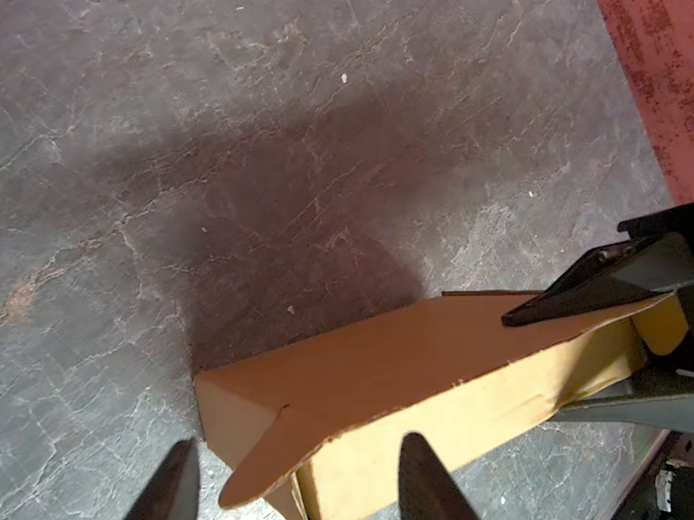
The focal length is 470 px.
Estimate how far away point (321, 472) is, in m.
0.159
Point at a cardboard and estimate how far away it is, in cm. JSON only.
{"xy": [311, 410], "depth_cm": 17.8}
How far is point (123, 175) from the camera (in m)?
0.292
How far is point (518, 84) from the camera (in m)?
0.505
